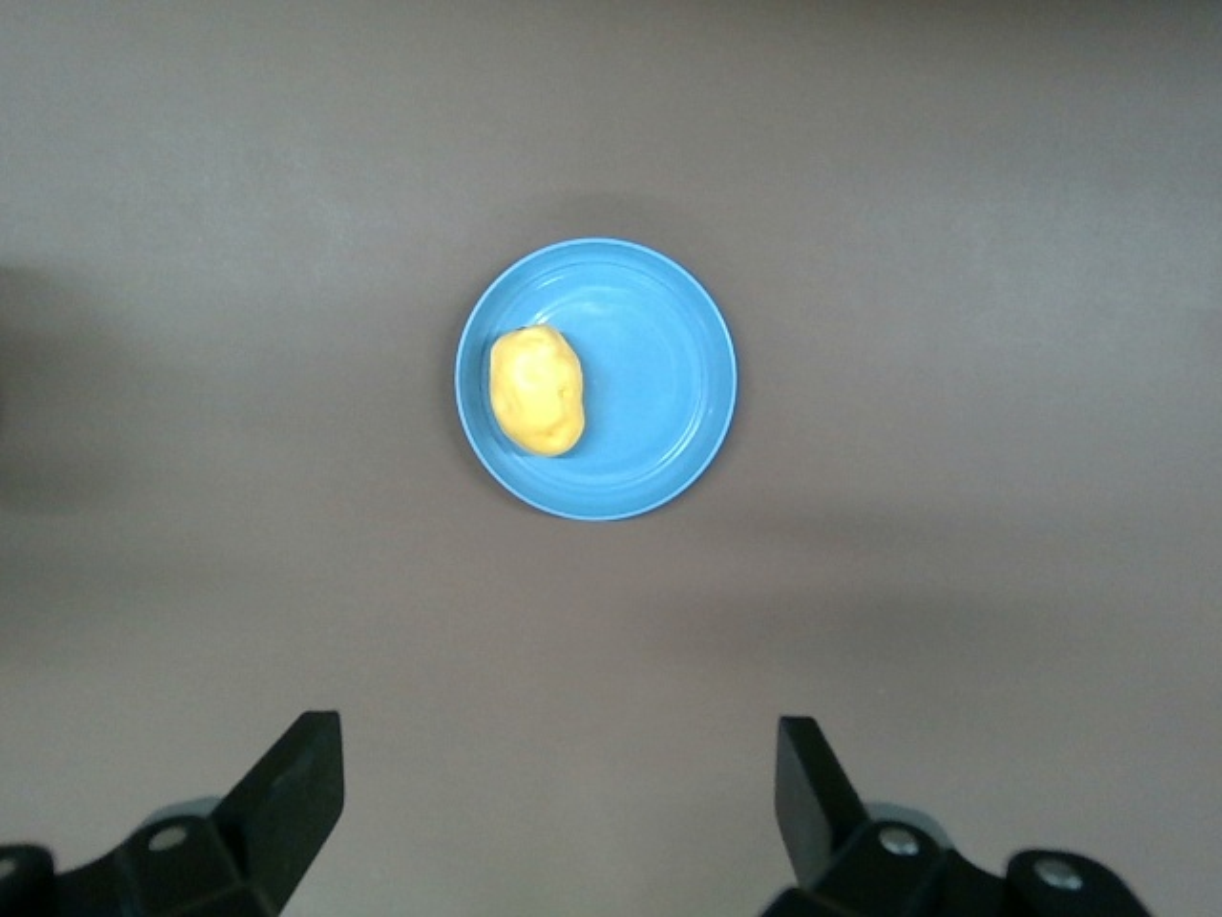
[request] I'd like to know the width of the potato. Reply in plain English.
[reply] Roughly 6.3 centimetres.
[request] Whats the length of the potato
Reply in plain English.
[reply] Somewhere around 8.9 centimetres.
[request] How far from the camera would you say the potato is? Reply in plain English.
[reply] Looks like 49.1 centimetres.
